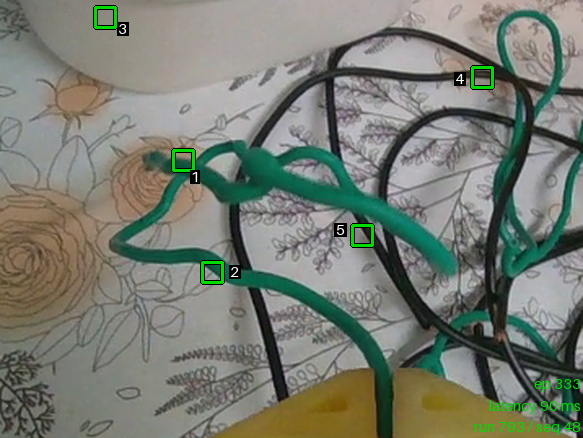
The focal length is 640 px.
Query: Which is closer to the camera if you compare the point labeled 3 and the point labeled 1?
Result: The point labeled 3
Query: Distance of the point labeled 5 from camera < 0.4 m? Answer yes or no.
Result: Yes
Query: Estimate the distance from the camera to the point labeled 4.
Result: 0.238 m
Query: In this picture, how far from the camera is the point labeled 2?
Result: 0.188 m
